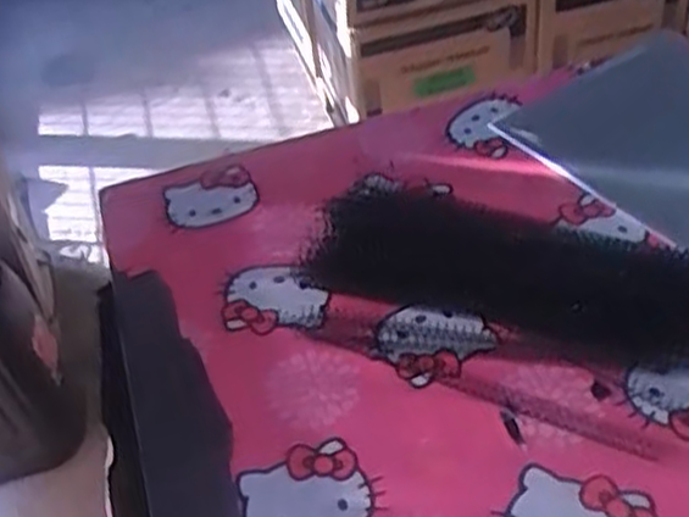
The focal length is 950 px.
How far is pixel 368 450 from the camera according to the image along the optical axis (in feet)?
1.98

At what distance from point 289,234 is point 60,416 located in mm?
1050

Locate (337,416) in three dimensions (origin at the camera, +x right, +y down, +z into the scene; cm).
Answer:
(-0.5, 10.4, 62.7)

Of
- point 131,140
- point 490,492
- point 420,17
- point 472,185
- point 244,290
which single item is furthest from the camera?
point 131,140

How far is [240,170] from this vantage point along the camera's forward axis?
0.85 meters

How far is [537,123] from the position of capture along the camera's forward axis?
91.7cm

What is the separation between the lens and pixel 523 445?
60.1cm

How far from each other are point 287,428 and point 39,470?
1.22 metres

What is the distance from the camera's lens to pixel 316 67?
288.3cm

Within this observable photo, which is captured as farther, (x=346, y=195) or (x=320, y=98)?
(x=320, y=98)

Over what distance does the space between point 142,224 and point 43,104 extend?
2174mm

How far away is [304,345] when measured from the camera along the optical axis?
680 mm

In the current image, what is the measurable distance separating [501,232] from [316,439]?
222 millimetres

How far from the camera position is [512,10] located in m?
2.29

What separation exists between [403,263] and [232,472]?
0.21 meters

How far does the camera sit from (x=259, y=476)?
60.0cm

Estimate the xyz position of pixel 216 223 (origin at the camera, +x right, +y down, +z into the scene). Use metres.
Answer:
(-0.109, -0.030, 0.809)

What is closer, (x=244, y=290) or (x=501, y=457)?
(x=501, y=457)

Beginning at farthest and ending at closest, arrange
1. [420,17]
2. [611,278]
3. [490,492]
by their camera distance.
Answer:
[420,17] > [611,278] > [490,492]

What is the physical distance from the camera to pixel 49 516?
1.62 m

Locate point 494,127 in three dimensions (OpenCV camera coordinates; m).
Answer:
(0.135, -0.118, 0.861)

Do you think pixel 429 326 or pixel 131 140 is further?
pixel 131 140

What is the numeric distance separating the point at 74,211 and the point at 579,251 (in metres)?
1.93
